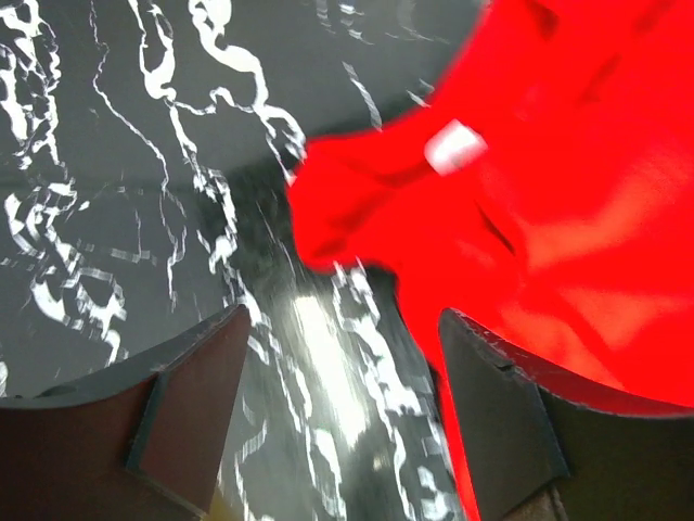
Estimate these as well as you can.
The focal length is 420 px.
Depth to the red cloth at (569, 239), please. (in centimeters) 22.4 centimeters
